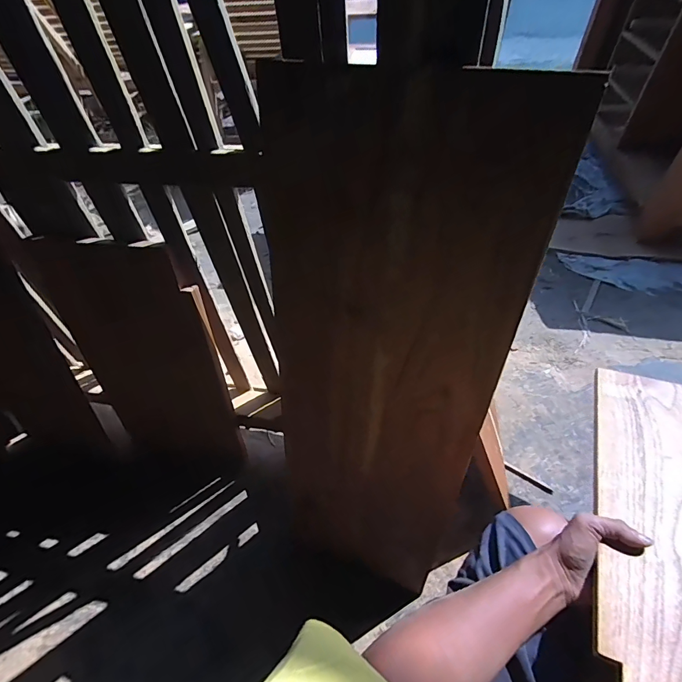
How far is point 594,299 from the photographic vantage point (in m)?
1.19

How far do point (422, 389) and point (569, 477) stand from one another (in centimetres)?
53.8

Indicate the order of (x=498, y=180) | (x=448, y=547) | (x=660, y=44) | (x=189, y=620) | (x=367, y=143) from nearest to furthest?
(x=498, y=180), (x=367, y=143), (x=189, y=620), (x=448, y=547), (x=660, y=44)

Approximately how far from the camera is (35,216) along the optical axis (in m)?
0.55

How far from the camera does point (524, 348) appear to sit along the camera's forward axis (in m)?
1.04

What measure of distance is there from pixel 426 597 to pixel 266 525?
308 millimetres

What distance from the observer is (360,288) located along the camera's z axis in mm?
370

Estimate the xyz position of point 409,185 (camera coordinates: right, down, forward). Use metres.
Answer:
(0.056, -0.126, 0.304)

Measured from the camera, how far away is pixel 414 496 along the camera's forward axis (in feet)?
1.64

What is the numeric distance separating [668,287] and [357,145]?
1.39m

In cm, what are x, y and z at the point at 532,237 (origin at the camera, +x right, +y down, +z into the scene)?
(14.4, -7.8, 28.1)

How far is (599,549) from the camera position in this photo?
42.5 centimetres

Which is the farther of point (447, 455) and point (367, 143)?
point (447, 455)

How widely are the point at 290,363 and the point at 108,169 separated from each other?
0.32 m

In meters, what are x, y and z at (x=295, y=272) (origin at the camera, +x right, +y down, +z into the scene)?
(-0.047, -0.073, 0.397)

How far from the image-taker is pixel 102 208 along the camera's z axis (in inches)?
20.30

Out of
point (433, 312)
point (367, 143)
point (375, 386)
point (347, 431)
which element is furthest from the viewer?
point (347, 431)

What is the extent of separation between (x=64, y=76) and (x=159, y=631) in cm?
77.6

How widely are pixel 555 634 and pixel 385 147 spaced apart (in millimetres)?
645

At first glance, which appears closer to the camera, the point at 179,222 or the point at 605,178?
the point at 179,222

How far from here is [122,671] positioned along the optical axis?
22.96 inches

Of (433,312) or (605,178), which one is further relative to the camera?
(605,178)

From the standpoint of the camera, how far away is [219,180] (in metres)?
0.44
